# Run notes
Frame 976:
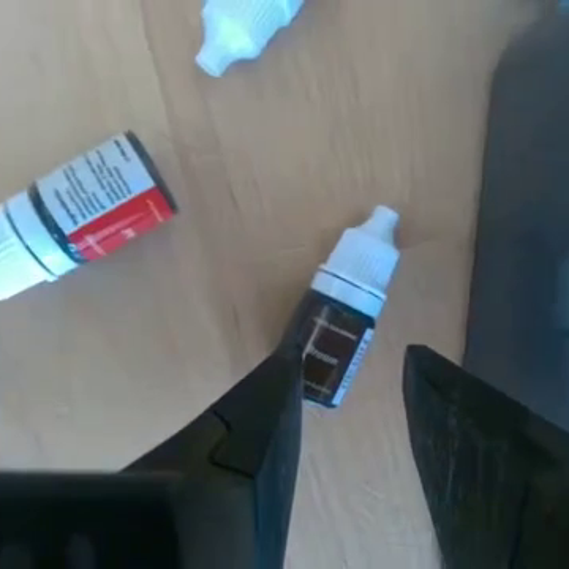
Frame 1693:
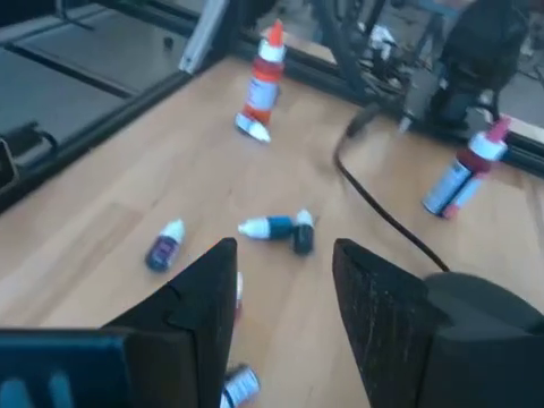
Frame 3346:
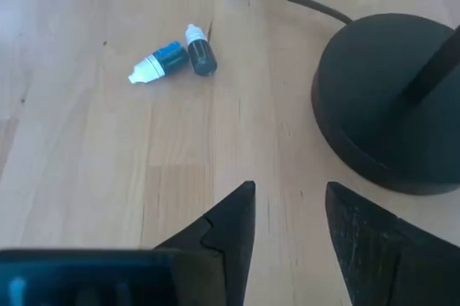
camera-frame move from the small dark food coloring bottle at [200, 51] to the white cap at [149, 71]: 3.8 cm left, 1.7 cm down and 0.5 cm back
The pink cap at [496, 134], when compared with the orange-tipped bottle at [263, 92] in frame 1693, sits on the right.
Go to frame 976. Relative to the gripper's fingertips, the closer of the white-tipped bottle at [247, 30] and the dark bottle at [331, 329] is the dark bottle.
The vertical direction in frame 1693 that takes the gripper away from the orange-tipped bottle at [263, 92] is down.
